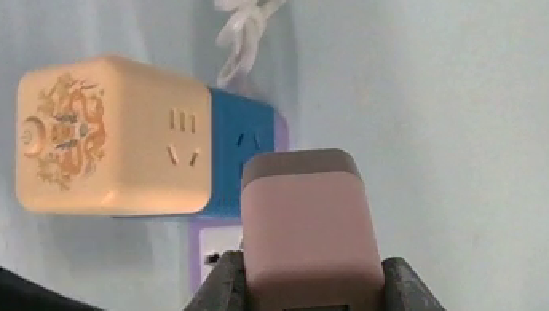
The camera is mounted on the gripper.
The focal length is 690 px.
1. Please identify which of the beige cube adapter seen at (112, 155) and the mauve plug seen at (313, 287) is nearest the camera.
The mauve plug
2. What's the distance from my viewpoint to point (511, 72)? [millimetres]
~339 mm
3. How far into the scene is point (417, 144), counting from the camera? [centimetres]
~35.6 cm
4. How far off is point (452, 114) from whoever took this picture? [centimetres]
~35.0 cm
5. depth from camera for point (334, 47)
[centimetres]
~38.4 cm
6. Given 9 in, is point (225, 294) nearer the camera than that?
Yes
